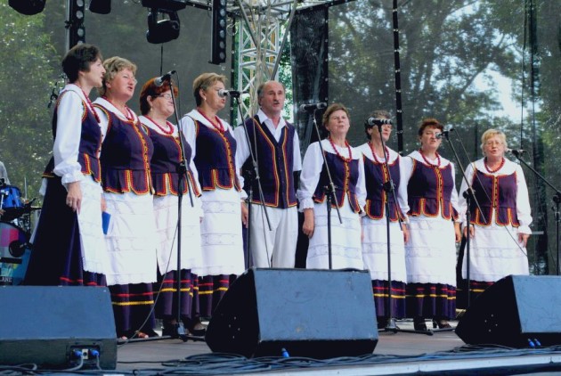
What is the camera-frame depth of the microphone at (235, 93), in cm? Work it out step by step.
Edges: (218, 91), (248, 94)
True size across the view: about 17.6 cm
Apparent size = sqrt((248 - 218)^2 + (94 - 91)^2) = 30 px
Focal length: about 910 px
Distance = focal length * true size / apparent size = 910 * 17.6 / 30 = 533.9 cm
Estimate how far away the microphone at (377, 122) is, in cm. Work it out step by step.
Edges: (366, 121), (392, 123)
True size across the view: about 18.2 cm
Apparent size = sqrt((392 - 366)^2 + (123 - 121)^2) = 26 px
Distance = focal length * true size / apparent size = 910 * 18.2 / 26 = 637.0 cm
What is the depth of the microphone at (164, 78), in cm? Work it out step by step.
Edges: (154, 83), (176, 72)
True size across the view: about 13.4 cm
Apparent size = sqrt((176 - 154)^2 + (83 - 72)^2) = 25 px
Distance = focal length * true size / apparent size = 910 * 13.4 / 25 = 487.8 cm
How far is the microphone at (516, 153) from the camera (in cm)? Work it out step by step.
Edges: (507, 150), (525, 152)
True size across the view: about 12.5 cm
Apparent size = sqrt((525 - 507)^2 + (152 - 150)^2) = 18 px
Distance = focal length * true size / apparent size = 910 * 12.5 / 18 = 631.9 cm
